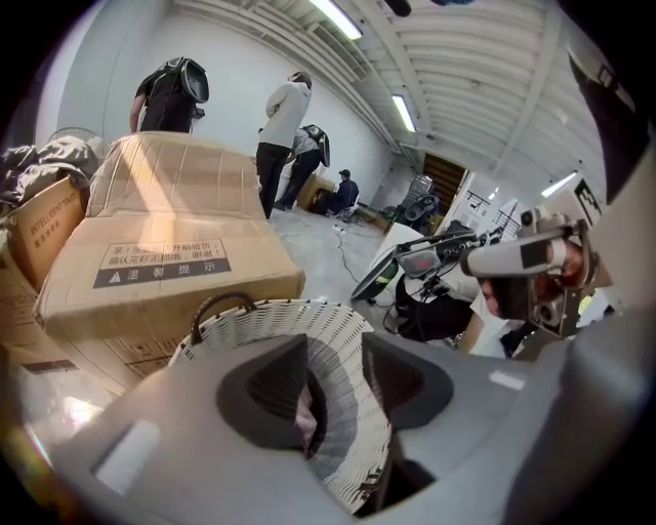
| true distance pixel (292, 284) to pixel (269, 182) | 139.6 cm. |
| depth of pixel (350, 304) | 107.5 cm. |
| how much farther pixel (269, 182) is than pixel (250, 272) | 105.9 cm. |
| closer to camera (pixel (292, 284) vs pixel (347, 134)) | Pixel (292, 284). |
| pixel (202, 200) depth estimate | 37.6 cm. |
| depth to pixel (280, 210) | 211.7 cm. |
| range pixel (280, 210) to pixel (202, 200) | 185.9 cm. |
